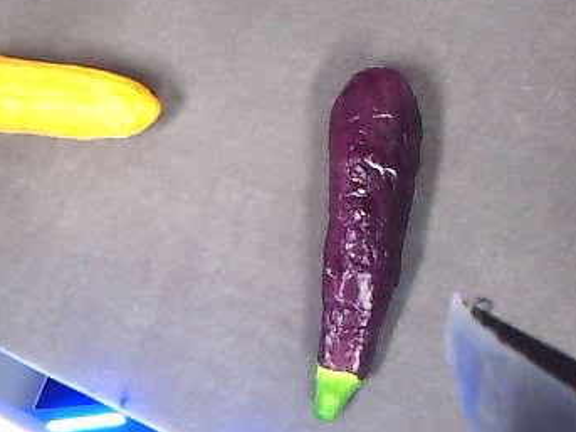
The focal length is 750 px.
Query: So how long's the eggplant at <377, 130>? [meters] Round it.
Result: approx. 0.15 m
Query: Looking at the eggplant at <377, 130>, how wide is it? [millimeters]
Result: approx. 34 mm
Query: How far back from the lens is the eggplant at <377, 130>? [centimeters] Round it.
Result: approx. 35 cm
